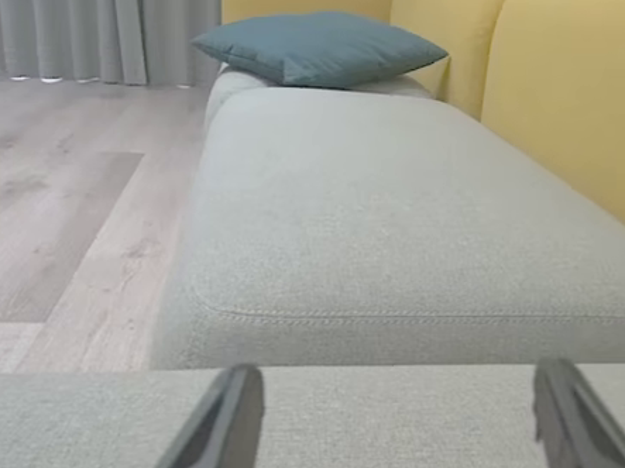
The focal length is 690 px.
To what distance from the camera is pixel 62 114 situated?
287.4cm

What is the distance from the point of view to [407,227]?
2.348 feet

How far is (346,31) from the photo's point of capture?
1786 mm

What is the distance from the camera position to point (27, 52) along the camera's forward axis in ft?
11.869

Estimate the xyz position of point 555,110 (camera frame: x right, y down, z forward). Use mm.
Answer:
(423, -215, 1198)

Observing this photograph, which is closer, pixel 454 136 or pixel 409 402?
pixel 409 402

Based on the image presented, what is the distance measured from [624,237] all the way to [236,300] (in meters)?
0.463

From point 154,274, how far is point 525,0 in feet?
3.081

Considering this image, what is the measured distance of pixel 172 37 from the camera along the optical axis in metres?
3.650

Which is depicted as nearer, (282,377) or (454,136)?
(282,377)

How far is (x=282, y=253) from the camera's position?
0.669 metres

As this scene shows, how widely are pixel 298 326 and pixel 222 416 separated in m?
0.505

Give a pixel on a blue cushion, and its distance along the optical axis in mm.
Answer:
(316, 47), 1679 mm

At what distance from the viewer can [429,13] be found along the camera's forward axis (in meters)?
2.102

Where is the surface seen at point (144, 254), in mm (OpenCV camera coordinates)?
(-364, 49, 1575)

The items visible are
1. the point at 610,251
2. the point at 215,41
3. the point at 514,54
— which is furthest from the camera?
the point at 215,41

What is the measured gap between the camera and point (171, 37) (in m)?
3.651

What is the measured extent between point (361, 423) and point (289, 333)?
0.727 feet
